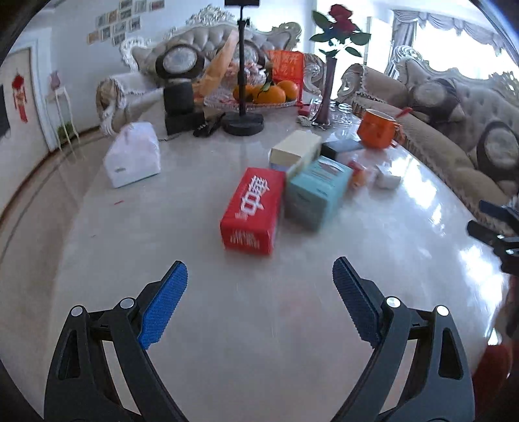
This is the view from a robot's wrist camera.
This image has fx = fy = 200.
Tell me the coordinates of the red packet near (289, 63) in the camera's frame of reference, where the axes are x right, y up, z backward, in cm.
[10.0, 48.8, -52.7]
